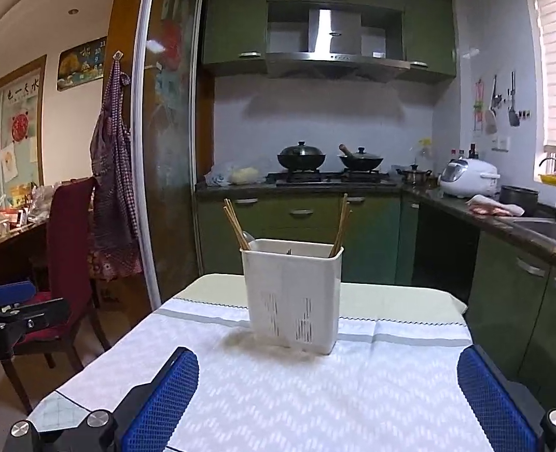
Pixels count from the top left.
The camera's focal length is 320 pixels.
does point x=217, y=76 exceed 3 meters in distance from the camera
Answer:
No
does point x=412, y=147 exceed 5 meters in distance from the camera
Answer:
No
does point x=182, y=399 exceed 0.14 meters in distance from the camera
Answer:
No
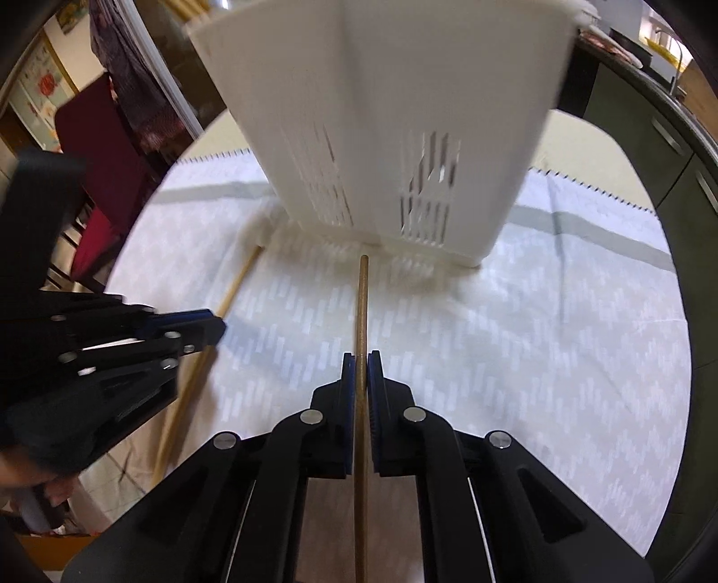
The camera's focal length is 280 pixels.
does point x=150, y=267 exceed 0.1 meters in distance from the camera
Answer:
Yes
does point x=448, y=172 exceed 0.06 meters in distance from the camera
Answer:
Yes
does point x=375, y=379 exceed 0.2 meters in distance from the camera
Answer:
No
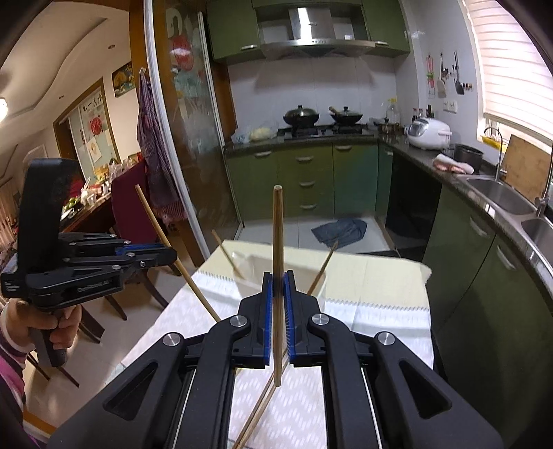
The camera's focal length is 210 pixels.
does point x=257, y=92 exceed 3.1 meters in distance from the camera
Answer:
No
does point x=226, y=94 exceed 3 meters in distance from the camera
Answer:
No
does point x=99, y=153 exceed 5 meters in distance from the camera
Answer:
No
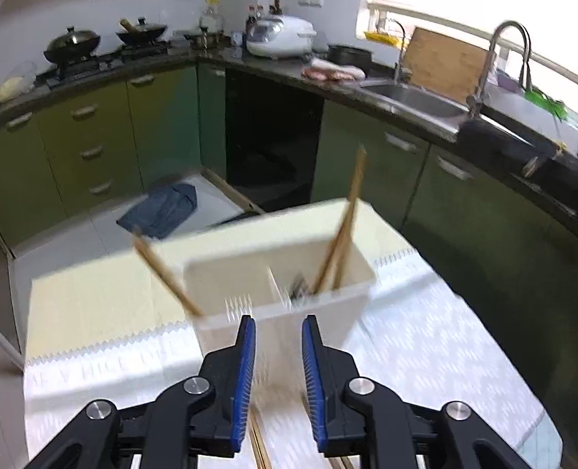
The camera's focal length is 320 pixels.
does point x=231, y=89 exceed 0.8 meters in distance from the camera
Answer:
Yes
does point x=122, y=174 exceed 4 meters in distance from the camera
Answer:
No
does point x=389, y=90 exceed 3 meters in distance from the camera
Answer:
No
